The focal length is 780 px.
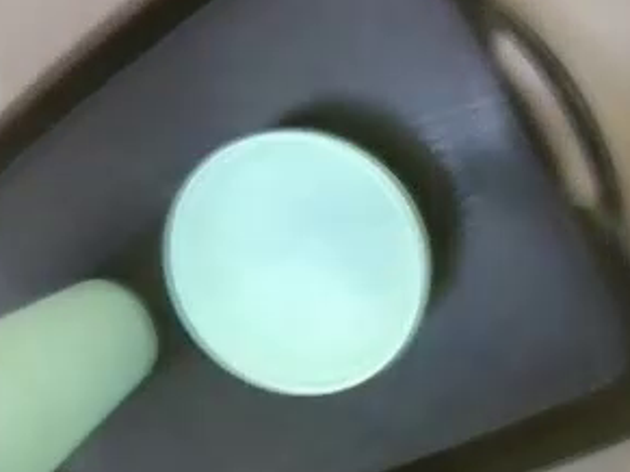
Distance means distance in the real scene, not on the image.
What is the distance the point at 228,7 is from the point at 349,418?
215 millimetres

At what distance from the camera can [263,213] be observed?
1.173ft

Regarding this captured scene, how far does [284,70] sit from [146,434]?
22.7cm

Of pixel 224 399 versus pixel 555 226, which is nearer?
pixel 555 226

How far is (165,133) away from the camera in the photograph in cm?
39.2

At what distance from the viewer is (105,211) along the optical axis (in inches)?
16.36

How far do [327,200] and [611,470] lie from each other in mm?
197

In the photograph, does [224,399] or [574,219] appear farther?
[224,399]

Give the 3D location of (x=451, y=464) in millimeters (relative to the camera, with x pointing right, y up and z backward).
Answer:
(69, -113, -379)

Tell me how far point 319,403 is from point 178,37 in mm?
200

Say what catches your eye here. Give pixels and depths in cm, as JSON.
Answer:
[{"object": "dark tray", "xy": [531, 325], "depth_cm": 35.8}]

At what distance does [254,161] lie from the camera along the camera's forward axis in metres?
0.333

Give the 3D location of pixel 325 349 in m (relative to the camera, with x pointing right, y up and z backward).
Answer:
(0.005, -0.050, -0.346)

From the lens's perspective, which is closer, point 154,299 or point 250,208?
point 250,208

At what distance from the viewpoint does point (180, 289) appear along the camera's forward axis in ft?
1.144

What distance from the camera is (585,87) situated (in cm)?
32.8

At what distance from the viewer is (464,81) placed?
0.341 metres

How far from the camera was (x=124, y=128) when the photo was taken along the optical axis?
1.312 feet
